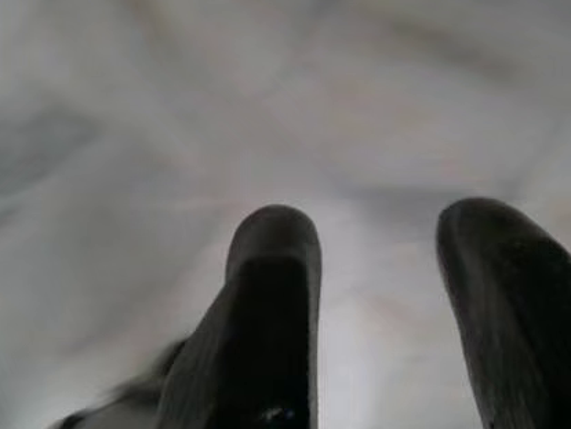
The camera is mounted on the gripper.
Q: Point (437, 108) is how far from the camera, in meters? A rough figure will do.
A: 0.69m
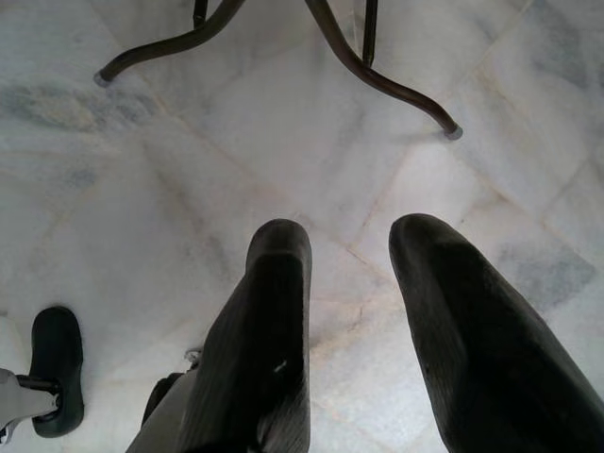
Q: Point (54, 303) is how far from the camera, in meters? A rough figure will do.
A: 0.60m
